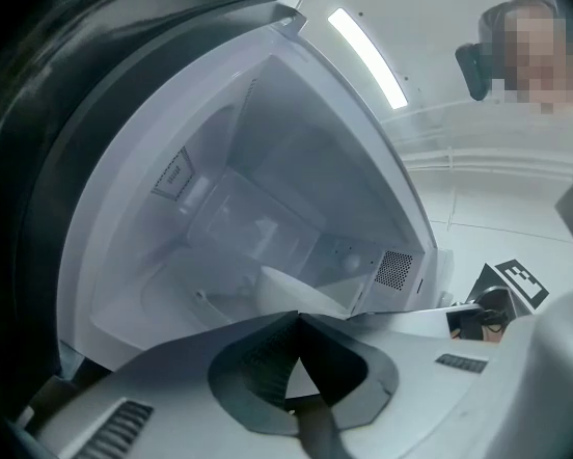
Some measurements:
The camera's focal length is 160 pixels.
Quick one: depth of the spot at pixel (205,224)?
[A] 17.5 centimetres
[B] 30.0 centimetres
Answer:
B
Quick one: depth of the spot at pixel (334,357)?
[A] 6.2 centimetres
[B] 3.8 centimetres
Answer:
A
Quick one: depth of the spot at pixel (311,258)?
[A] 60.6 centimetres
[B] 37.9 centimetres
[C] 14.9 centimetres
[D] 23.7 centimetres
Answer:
B
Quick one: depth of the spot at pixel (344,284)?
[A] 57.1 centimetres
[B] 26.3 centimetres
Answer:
B
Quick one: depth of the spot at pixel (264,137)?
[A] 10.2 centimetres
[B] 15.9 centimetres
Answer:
B
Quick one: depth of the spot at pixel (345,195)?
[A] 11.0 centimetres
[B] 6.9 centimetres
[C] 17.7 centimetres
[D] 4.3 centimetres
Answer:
C
